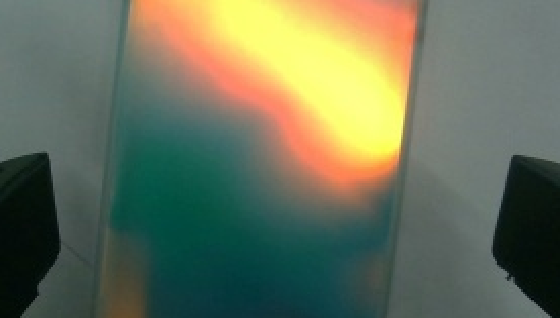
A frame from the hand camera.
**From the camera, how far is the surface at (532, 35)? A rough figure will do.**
13 cm.

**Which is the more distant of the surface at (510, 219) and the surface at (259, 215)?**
The surface at (259, 215).

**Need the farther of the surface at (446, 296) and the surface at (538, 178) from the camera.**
The surface at (446, 296).

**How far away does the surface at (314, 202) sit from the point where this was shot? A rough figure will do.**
12 cm.

